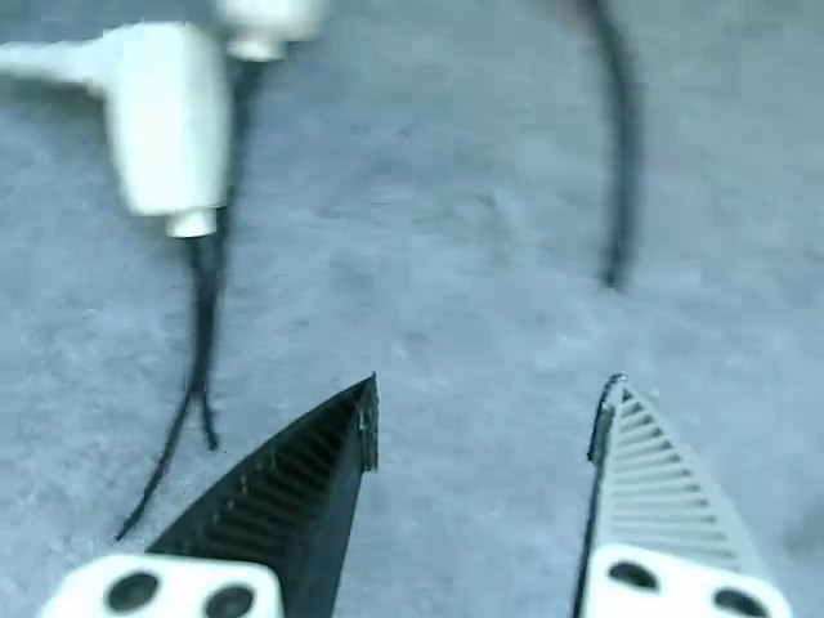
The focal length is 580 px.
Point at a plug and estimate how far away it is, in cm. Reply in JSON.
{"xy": [262, 26], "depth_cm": 15.5}
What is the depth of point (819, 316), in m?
0.175
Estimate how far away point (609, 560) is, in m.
0.076
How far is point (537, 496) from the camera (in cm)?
20.3
